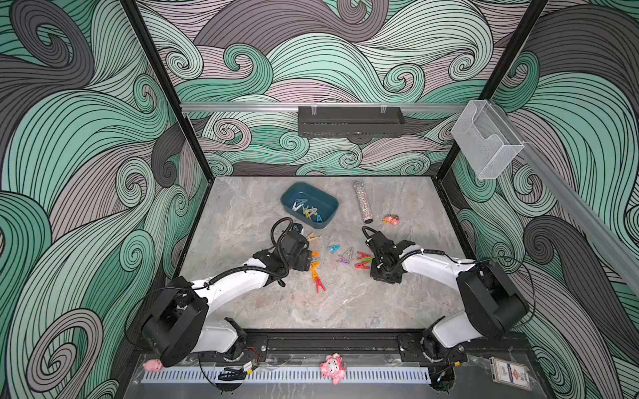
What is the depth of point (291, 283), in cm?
88.6
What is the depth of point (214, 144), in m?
1.136
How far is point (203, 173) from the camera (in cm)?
121.3
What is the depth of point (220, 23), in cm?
76.9
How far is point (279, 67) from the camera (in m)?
0.872
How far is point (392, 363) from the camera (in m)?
0.722
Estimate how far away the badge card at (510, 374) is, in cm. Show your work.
True size: about 6.5 cm
Opposite edges: (507, 385), (513, 362)
Size in pixels = sqrt((513 - 507)^2 + (385 - 362)^2) = 24 px
Focal length: about 240 px
Distance from the camera = focal length * true size / size in pixels = 240 * 6.5 / 24 = 65.0 cm
